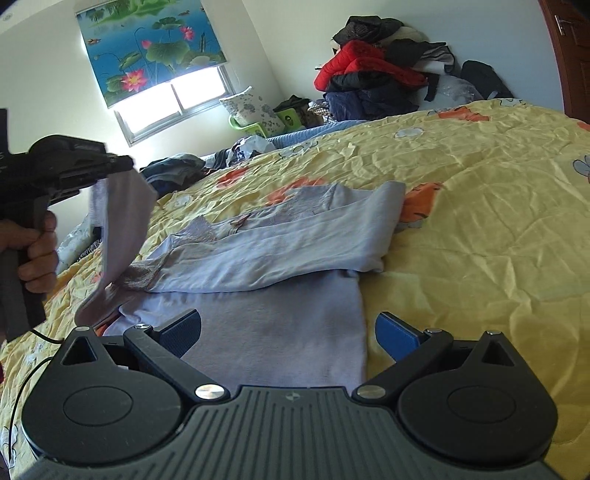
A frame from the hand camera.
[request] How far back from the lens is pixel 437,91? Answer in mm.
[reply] Its depth is about 1231 mm.
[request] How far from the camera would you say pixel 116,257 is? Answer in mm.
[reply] 295 mm, roughly.
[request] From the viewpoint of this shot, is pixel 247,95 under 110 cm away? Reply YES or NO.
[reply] NO.
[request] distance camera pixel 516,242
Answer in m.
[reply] That's 0.159 m.
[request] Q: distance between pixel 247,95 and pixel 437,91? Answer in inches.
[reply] Best guess: 61.7 in.
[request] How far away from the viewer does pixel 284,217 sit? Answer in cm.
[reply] Maybe 34.0 cm.
